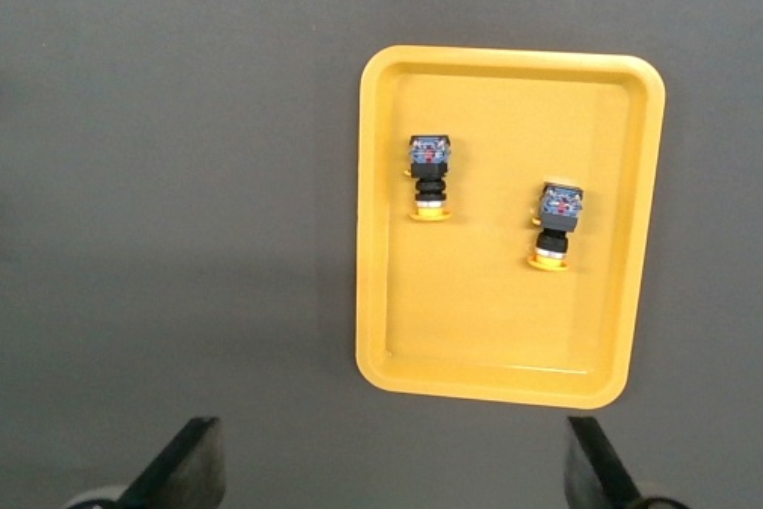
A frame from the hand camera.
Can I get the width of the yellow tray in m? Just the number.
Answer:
0.261
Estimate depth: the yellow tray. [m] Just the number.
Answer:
0.589
